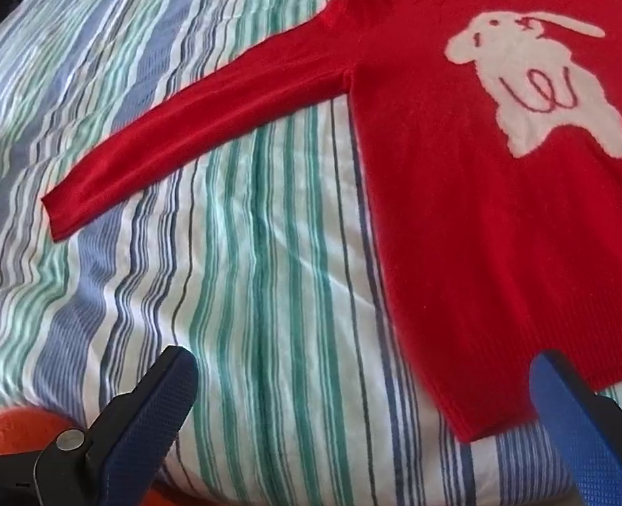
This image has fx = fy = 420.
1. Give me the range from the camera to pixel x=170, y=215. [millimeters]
Maybe 330 millimetres.
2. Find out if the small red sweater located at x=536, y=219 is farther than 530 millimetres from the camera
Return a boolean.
false
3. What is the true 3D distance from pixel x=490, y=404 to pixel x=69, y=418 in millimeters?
Looks like 274 millimetres.
